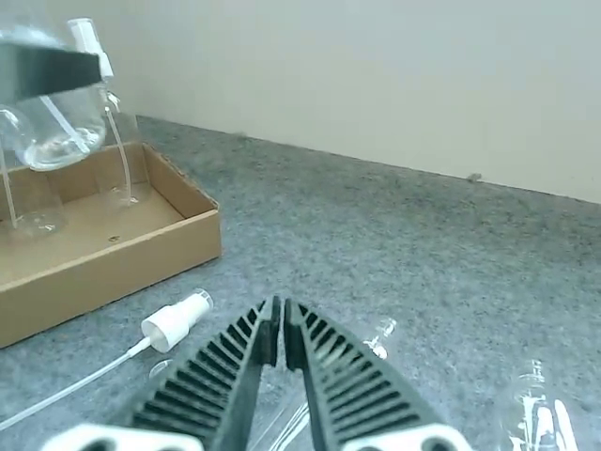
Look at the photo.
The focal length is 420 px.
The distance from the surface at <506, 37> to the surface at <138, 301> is 36.1 cm.
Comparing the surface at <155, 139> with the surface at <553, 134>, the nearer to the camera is the surface at <553, 134>.
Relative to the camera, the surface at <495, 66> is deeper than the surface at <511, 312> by 8.9 cm.
